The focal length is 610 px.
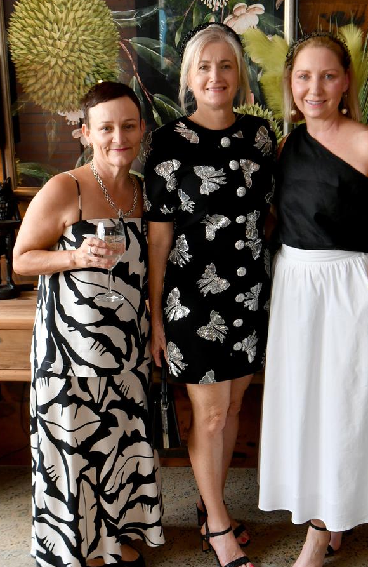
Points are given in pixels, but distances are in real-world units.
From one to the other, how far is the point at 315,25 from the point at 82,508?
207cm

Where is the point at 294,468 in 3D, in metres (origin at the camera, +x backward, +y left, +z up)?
(-2.12, -0.39, -0.65)

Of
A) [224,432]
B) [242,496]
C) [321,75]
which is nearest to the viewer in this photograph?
[321,75]

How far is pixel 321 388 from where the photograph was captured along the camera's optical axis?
6.69 ft

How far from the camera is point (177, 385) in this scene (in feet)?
9.54

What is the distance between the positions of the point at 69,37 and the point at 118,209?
3.42 feet

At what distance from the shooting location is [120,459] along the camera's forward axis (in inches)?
81.8

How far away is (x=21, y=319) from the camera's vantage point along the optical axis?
2.39 meters

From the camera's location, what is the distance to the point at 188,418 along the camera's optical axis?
2.94m

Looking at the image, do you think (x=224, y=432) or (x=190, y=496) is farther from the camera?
(x=190, y=496)

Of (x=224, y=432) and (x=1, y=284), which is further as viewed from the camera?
(x=1, y=284)

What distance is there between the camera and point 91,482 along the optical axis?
2.06 meters

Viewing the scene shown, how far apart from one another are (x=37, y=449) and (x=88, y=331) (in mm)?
471

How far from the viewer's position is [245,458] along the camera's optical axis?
9.82 feet

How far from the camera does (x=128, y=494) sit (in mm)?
2132

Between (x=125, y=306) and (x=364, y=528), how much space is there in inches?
57.1

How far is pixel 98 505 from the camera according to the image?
2.10 metres

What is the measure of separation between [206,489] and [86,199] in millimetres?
1133

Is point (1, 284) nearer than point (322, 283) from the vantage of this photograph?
No

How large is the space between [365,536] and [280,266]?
3.99 feet

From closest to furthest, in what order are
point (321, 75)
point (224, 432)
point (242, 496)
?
point (321, 75)
point (224, 432)
point (242, 496)

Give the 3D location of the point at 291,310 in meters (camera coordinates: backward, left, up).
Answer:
(-2.01, -0.36, -0.09)

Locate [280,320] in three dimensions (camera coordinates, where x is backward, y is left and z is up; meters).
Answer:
(-2.06, -0.33, -0.13)
